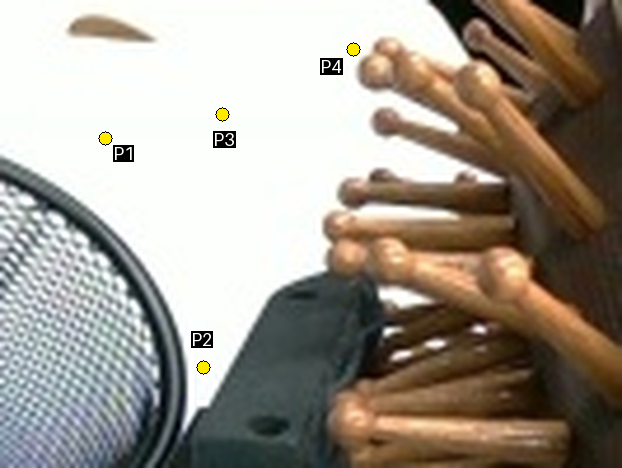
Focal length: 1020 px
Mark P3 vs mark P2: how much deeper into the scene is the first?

Approximately 84 millimeters

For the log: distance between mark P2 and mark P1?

Approximately 95 millimeters

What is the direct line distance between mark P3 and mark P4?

Approximately 152 millimeters

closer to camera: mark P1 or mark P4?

Mark P1

